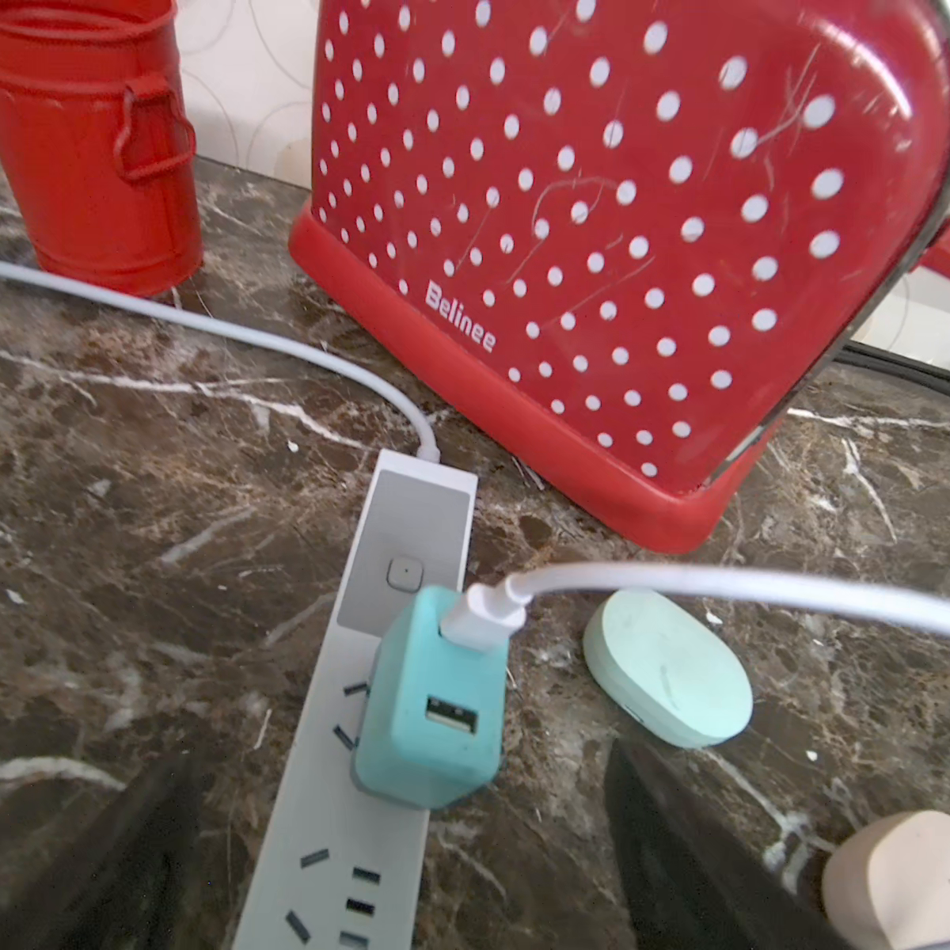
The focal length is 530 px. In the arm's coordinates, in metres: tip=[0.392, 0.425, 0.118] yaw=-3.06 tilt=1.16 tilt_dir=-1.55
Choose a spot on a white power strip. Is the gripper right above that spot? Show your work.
White power strip: at (343, 845)
Where the gripper would land: (375, 835)
Gap right in the image ≈ -0.008 m
Gap up in the image ≈ -0.002 m
Image right, in the arm's axes = (cos(yaw), sin(yaw)) = (cos(-3.06), sin(-3.06)) = (-0.997, -0.082)
Image up, in the arm's axes = (-sin(yaw), cos(yaw)) = (0.082, -0.997)
Move = gap right × image right + gap up × image up = -0.008 × (-0.997, -0.082) + (-0.002) × (0.082, -0.997) = (0.008, 0.003) m
Goal = tip + move = (0.392, 0.425) + (0.008, 0.003) = (0.400, 0.428) m
Length of the move = √(0.008² + 0.003²) = 0.009 m
Lined up (within 0.02 m)? 0.009 < 0.02, so yes
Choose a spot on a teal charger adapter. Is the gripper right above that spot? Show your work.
Teal charger adapter: at (427, 754)
Where the gripper would land: (375, 835)
Gap right in the image ≈ 0.008 m
Gap up in the image ≈ 0.008 m
Image right, in the arm's axes = (cos(yaw), sin(yaw)) = (cos(-3.06), sin(-3.06)) = (-0.997, -0.082)
Image up, in the arm's axes = (-sin(yaw), cos(yaw)) = (0.082, -0.997)
Move = gap right × image right + gap up × image up = 0.008 × (-0.997, -0.082) + 0.008 × (0.082, -0.997) = (-0.007, -0.009) m
Goal = tip + move = (0.392, 0.425) + (-0.007, -0.009) = (0.385, 0.416) m
Length of the move = √((-0.007)² + (-0.009)²) = 0.011 m
Lined up (within 0.02 m)? 0.011 < 0.02, so yes
